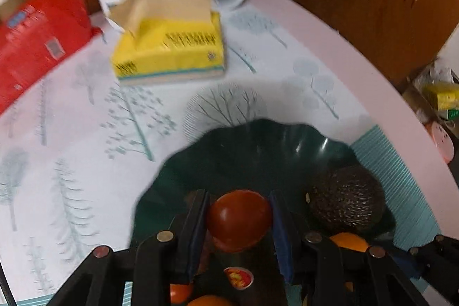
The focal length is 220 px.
(1) If the tomato near (240, 218) were nudged slightly to the left from the camera's view, would the tomato near (240, 218) and the yellow tissue pack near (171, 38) end up further apart or closer together?
1. closer together
2. further apart
Solution: 1
(2) Is it false that the tomato near (240, 218) is closer to the camera than the yellow tissue pack?
1. yes
2. no
Solution: 2
(3) Would someone be mistaken to describe the yellow tissue pack as smaller than the tomato near (240, 218)?
1. no
2. yes
Solution: 2
(4) In 'the tomato near (240, 218) is ___ the camera than the yellow tissue pack', which phrase, farther from or closer to, would make the sentence wrong?
1. closer to
2. farther from
Solution: 2
(5) Held up at the same distance, which would hide a larger area of the wall behind it, the tomato near (240, 218) or the yellow tissue pack?
1. the yellow tissue pack
2. the tomato
Solution: 1
(6) If the screen darkens row by row starting at the bottom, which of the tomato near (240, 218) or the yellow tissue pack goes dark first?
1. the tomato
2. the yellow tissue pack
Solution: 1
